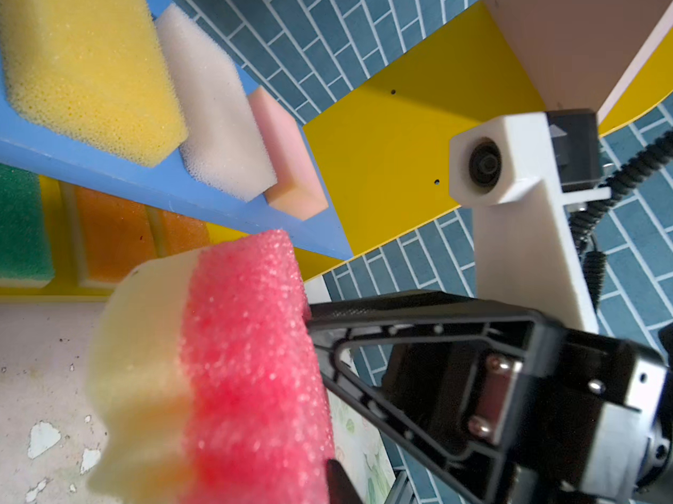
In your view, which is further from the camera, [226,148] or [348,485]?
[226,148]

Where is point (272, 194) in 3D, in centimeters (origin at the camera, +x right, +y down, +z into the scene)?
(-5.6, -4.4, 29.8)

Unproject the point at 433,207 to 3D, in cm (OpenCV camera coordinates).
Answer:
(11.2, -4.8, 47.0)

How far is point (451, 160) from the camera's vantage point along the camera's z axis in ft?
0.55

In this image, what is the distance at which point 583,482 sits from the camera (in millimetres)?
114

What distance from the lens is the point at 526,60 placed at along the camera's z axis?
43.5 cm

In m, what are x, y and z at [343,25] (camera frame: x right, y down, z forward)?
(0.004, -0.373, 0.666)

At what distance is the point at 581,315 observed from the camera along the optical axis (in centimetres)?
15.1

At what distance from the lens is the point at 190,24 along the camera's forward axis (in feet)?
0.75

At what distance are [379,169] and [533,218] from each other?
14.07 inches

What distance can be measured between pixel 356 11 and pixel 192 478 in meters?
0.73

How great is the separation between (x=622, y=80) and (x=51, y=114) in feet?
1.18

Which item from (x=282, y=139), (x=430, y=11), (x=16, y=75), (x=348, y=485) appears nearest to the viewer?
(x=348, y=485)

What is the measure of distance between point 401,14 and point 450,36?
0.927ft

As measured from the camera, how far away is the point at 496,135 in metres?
0.15

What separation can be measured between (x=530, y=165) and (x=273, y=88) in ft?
2.18

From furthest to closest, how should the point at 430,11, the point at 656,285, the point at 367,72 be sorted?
the point at 367,72 > the point at 430,11 > the point at 656,285

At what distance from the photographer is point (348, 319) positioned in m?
0.12

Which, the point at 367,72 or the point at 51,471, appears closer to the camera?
the point at 51,471

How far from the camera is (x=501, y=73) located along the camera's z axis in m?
0.46

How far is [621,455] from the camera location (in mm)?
116

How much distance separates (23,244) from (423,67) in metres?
0.47

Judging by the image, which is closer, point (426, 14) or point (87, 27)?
point (87, 27)
